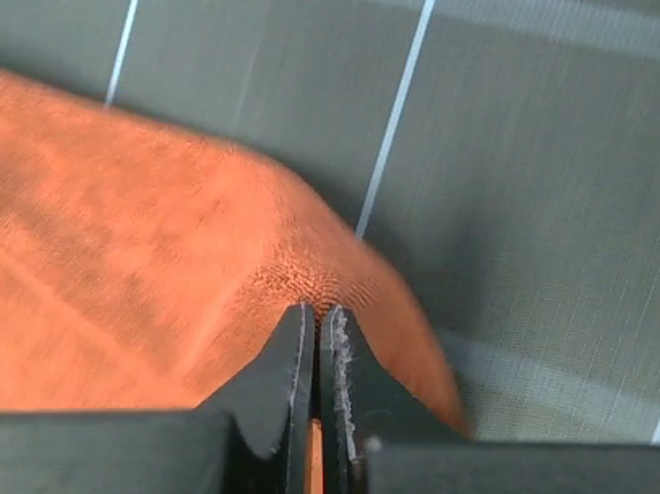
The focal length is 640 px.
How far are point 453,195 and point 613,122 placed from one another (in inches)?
2.01

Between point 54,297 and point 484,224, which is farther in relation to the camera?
point 54,297

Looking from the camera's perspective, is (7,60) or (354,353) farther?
(7,60)

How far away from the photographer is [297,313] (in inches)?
5.60

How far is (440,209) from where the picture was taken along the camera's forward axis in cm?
20.1

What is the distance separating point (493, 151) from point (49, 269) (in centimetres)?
15.9

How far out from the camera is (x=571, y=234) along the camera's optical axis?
0.622 ft

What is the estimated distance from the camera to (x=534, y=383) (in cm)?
19.3

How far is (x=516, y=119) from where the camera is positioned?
0.194m

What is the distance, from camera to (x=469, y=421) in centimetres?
19.8

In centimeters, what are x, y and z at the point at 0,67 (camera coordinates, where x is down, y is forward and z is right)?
(-7.2, 25.4, -13.3)

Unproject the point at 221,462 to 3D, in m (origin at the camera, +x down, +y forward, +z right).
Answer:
(0.013, 0.038, -0.006)

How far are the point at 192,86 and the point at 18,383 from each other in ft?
0.426

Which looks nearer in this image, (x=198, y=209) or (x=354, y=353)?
(x=354, y=353)

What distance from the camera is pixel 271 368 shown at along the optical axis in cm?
10.5

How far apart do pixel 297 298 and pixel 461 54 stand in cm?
9.6

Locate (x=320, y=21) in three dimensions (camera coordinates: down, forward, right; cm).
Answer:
(-7.6, 21.4, -0.3)

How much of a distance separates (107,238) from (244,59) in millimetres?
79

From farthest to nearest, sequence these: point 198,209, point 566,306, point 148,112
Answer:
point 148,112, point 198,209, point 566,306

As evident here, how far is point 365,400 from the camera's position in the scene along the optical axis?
0.298 feet

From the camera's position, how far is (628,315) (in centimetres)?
18.5

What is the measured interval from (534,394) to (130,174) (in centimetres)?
15.2

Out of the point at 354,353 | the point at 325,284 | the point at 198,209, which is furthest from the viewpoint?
the point at 198,209
